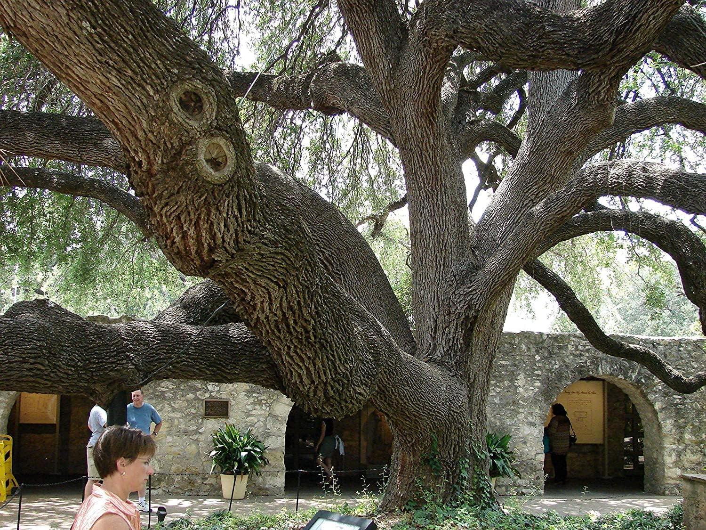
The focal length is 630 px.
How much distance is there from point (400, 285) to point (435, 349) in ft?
21.3

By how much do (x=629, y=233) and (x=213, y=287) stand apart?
4.50 meters

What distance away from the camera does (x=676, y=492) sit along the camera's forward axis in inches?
404

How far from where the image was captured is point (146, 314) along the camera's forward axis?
2891 cm

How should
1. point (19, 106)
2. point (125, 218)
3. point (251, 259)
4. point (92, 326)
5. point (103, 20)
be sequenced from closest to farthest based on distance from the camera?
1. point (103, 20)
2. point (251, 259)
3. point (92, 326)
4. point (19, 106)
5. point (125, 218)

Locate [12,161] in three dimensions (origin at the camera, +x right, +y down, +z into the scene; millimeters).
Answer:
(-3456, -1046, 6402)

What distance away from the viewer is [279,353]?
3822 millimetres

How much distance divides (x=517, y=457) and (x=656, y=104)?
609 cm

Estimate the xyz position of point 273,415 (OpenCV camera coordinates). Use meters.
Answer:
(-1.19, 2.24, 9.40)

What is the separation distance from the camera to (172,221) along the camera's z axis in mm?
2887

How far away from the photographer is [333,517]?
11.2 ft

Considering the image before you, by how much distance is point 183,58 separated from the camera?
265cm

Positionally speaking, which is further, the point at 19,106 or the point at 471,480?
the point at 19,106

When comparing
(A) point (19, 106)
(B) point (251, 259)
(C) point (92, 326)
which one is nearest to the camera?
(B) point (251, 259)

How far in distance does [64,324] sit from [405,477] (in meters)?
3.02

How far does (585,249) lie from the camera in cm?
1152

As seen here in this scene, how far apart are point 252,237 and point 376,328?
156 centimetres

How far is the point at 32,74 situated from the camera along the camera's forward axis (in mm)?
6391

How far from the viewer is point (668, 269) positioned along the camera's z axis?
10.1 m

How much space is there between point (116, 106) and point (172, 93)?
0.75 feet

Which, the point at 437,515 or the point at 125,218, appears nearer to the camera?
the point at 437,515

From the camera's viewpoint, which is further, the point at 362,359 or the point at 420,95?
the point at 420,95

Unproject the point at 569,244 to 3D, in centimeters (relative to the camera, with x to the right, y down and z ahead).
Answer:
(390, -37, 1136)
